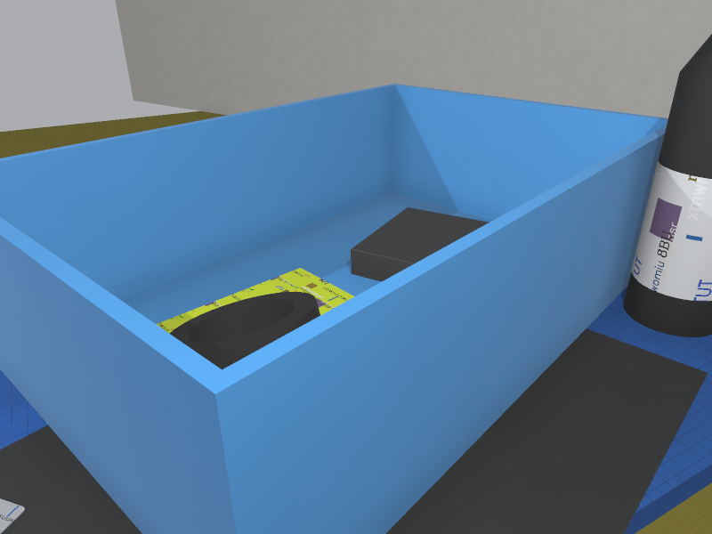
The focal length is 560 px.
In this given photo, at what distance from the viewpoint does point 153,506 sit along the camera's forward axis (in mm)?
305

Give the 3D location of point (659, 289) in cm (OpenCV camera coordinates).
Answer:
(28.7, 2.2, 52.7)

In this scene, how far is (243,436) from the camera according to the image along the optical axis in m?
0.217

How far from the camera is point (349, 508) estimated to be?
0.298 meters

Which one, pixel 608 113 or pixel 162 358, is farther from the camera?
pixel 608 113

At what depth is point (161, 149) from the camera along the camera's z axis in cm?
57.7

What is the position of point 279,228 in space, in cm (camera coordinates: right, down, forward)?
(-10.1, -5.1, 73.6)

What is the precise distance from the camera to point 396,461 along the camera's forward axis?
32.3cm

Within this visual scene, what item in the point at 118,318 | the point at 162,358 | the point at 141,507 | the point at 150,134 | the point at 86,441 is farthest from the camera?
the point at 150,134

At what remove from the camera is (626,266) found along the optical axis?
588mm

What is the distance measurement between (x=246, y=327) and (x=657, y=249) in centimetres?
38.2

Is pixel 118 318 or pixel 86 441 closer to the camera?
pixel 118 318

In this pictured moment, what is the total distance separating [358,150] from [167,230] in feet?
1.028

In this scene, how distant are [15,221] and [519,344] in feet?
1.453

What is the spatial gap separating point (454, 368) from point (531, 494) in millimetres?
106

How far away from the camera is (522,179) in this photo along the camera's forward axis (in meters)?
0.735

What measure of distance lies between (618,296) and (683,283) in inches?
3.68

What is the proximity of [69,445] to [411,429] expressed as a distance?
25.2 centimetres

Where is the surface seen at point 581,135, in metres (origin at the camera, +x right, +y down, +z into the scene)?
(0.269, -0.157, 0.664)

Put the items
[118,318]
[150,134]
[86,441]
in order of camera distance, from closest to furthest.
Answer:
[118,318]
[86,441]
[150,134]

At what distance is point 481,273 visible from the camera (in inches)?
13.05

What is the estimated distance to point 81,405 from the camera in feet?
1.106

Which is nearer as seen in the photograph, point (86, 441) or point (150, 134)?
point (86, 441)
